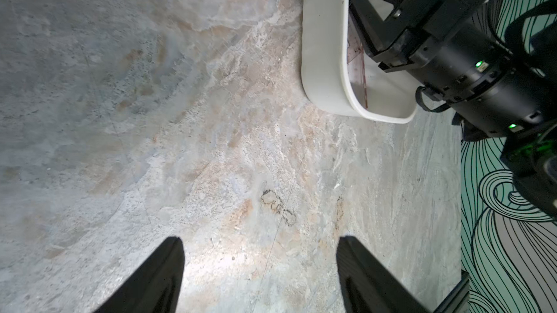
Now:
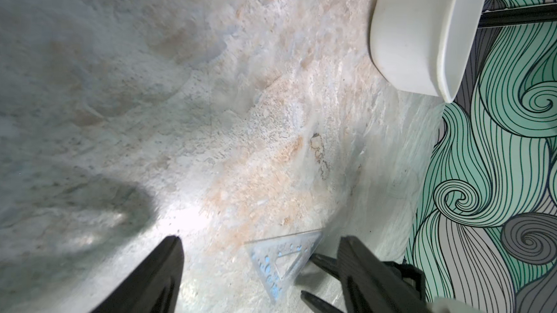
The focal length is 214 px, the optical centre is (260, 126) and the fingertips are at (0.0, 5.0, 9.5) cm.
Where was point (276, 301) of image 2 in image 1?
out of view
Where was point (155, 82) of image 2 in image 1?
[97, 212]
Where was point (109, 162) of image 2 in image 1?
[74, 274]
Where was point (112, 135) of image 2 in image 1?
[73, 256]
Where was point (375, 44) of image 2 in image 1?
[308, 94]
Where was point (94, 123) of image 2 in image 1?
[59, 253]
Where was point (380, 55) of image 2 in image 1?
[317, 103]
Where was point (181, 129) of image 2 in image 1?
[125, 235]
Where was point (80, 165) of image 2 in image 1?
[54, 282]
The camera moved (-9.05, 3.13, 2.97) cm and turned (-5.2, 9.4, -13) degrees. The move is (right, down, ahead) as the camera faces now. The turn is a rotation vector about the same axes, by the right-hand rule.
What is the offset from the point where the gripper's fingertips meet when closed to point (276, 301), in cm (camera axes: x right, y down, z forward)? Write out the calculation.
Match in image 1: out of view, so can't triangulate
Depth by eye ≈ 19.7 cm
Right of the camera ≈ 1.6 cm
Down from the camera ≈ 15.1 cm
From the fingertips = (right, down, depth) - fingertips = (1.6, 15.1, 19.7) - (0.0, 5.0, 9.5) = (1.6, 10.1, 10.2) cm
If I closed now, would that point be between the fingertips? no
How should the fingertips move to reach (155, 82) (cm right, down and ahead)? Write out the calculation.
Match in image 1: (97, 212)
Lens distortion: small
Corrected for the turn = (97, 212) rotated by (5.2, -9.4, 13) degrees = (23, 155)
Disparity in x = 23 - 155 = -132 px
Pixels from centre = 23 - 260 = -237 px
Depth = (focal length × move right - pixels from centre × move ahead) / disparity = (214 × (-9.05) - (-237) × 2.97) / (-132) = (-1936.7 - (-703.89)) / (-132) = -1232.81 / (-132) = 9.3 cm
Right of the camera = (x - centre x) × depth / focal length = (155 - 260) × 9.3 / 214 = -4.6 cm
Down from the camera = (y - centre y) × depth / focal length = (82 - 126) × 9.3 / 214 = -1.9 cm
From the fingertips = (right, down, depth) - fingertips = (-4.6, -1.9, 9.3) - (0.0, 5.0, 9.5) = (-4.6, -6.9, -0.2) cm
If I closed now, would that point be between the fingertips? no
